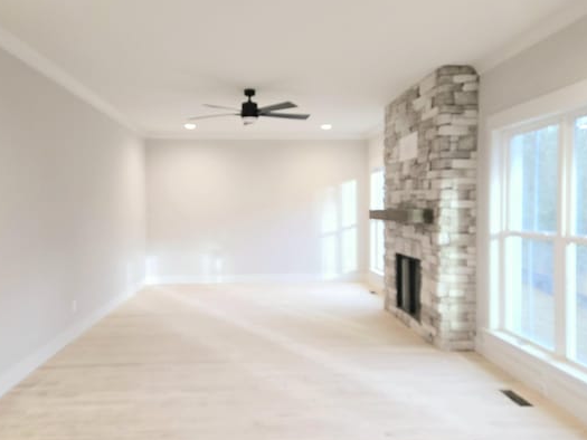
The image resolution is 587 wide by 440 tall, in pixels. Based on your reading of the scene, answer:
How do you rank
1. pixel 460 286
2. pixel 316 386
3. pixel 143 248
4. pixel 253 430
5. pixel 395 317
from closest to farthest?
pixel 253 430, pixel 316 386, pixel 460 286, pixel 395 317, pixel 143 248

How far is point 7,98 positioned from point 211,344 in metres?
2.64

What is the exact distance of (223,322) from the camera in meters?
4.75

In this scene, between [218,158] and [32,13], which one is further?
[218,158]

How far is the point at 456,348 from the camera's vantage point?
3.86 metres

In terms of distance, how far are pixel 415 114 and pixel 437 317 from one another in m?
1.99

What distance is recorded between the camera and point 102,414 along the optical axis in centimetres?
261

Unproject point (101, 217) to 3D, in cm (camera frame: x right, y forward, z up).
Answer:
(-228, 488, 3)

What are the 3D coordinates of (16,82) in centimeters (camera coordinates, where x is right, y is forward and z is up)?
(-208, 305, 104)

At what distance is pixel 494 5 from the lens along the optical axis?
2.63 m

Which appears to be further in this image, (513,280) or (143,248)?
(143,248)

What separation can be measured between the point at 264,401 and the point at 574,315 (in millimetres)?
2152

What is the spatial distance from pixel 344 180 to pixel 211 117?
2.74 metres

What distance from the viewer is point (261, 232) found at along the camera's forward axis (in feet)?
23.6

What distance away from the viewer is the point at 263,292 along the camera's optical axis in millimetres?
6386

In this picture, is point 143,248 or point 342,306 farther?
point 143,248

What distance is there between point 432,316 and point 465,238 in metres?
0.80

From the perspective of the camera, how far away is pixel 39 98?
3.40m

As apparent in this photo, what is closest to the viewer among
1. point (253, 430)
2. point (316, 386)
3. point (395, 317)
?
point (253, 430)

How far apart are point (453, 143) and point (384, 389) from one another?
216 centimetres

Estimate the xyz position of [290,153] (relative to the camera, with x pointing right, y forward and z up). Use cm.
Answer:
(-7, 718, 113)

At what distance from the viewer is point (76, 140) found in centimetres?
417

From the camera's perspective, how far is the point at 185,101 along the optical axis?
188 inches
